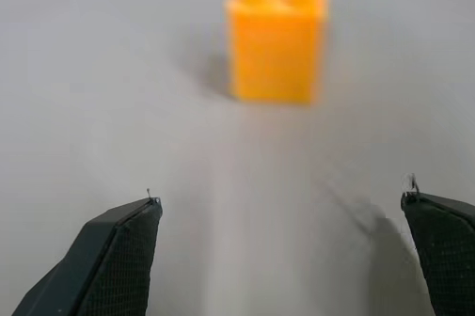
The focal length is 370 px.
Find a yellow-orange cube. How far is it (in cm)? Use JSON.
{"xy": [276, 7], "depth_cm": 11.7}
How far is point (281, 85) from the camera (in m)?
0.136
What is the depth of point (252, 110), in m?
0.143
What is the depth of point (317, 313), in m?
0.095
